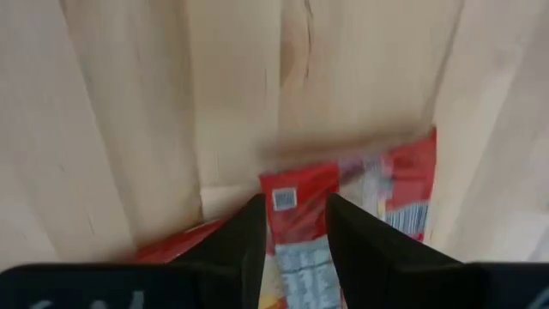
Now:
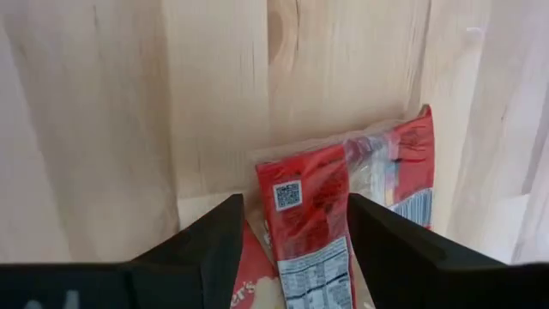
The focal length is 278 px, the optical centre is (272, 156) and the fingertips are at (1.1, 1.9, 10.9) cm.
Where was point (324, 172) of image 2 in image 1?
[318, 184]
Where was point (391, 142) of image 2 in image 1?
[386, 163]
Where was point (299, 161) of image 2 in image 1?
[297, 174]
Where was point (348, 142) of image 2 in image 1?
[343, 160]
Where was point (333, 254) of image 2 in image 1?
[323, 245]
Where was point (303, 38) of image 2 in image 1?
[313, 62]
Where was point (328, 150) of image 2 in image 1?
[323, 166]
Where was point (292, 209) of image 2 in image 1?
[287, 210]
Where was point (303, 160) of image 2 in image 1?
[300, 174]
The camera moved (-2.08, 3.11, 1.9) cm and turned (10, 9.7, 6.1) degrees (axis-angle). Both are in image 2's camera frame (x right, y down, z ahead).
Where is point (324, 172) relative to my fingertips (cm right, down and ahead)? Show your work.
Same point in image 1: (318, 184)
Lens distortion: small
Without the rotation = (318, 184) rotated by (-10, -9.7, -6.1) degrees = (277, 231)
Shift in y = 231 - 172 = 59 px
Pixels from centre = 231 - 156 = 75 px
Depth = (focal length * move down - pixels from centre * move ahead) / shift = (278 * 3.11 - 75 * 1.9) / 59 = (864.58 - 142.5) / 59 = 722.08 / 59 = 12.2 cm
Right of the camera = (x - centre x) * depth / focal length = (324 - 272) * 12.2 / 278 = 2.3 cm
Down from the camera = (y - centre y) * depth / focal length = (172 - 156) * 12.2 / 278 = 0.7 cm
Offset = (right, down, depth) - fingertips = (2.3, 0.7, 12.2) - (1.1, 1.9, 10.9) = (1.2, -1.2, 1.3) cm
If I closed now, would that point be between the fingertips? no
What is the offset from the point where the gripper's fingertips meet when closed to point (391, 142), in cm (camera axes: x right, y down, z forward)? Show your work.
Same point in image 1: (386, 163)
Lens distortion: small
Without the rotation = (386, 163) rotated by (-10, -9.7, -6.1) degrees = (338, 201)
Shift in y = 201 - 142 = 59 px
Pixels from centre = 201 - 156 = 45 px
Depth = (focal length * move down - pixels from centre * move ahead) / shift = (278 * 3.11 - 45 * 1.9) / 59 = (864.58 - 85.5) / 59 = 779.08 / 59 = 13.2 cm
Right of the camera = (x - centre x) * depth / focal length = (391 - 272) * 13.2 / 278 = 5.7 cm
Down from the camera = (y - centre y) * depth / focal length = (142 - 156) * 13.2 / 278 = -0.7 cm
Offset = (right, down, depth) - fingertips = (5.7, -0.7, 13.2) - (1.1, 1.9, 10.9) = (4.6, -2.6, 2.3) cm
If I closed now, would that point be between the fingertips? no
